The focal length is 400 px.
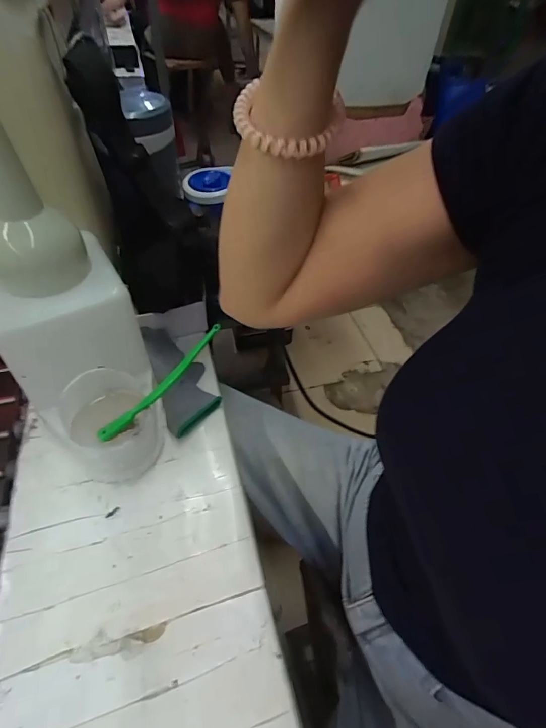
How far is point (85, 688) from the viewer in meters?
0.32

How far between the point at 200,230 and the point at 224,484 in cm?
52.1

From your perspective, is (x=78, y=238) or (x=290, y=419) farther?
(x=290, y=419)

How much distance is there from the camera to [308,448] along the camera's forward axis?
535mm

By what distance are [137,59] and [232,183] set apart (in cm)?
180.8

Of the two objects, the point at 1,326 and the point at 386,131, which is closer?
the point at 1,326

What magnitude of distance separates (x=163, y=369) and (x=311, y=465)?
22.8 cm

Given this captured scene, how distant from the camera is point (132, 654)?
33.2 cm

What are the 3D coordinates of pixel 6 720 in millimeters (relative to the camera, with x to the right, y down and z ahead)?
(-199, 266, 299)

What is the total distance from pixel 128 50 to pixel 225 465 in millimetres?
1784

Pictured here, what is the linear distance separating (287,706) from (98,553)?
0.21m

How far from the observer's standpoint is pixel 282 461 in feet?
1.70

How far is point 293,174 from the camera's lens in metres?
0.24

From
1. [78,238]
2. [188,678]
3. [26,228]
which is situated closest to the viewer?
[188,678]

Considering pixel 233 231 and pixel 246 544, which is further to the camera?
pixel 246 544

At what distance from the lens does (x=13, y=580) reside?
1.196ft

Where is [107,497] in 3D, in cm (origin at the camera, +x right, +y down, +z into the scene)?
(-17.4, 14.0, 42.0)

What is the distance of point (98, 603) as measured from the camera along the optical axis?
0.35 m

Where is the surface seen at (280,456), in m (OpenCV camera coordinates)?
(0.010, 0.121, 0.522)

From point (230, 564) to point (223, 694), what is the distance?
9.6cm

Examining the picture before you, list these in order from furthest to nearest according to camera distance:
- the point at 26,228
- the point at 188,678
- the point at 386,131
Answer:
the point at 386,131 > the point at 26,228 > the point at 188,678

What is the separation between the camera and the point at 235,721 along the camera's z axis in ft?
1.00

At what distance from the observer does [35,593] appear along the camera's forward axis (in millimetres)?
358
